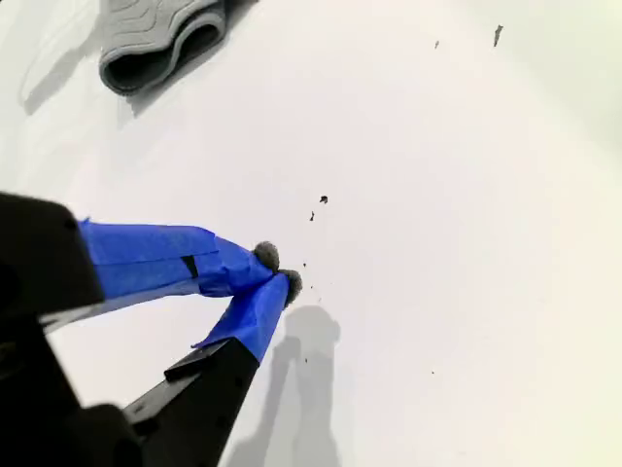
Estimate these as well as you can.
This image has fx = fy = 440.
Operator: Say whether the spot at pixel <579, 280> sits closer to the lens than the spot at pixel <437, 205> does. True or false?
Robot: True.
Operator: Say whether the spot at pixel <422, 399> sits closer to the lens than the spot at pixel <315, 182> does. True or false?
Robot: True.
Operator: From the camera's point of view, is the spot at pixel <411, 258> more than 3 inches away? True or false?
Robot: True.
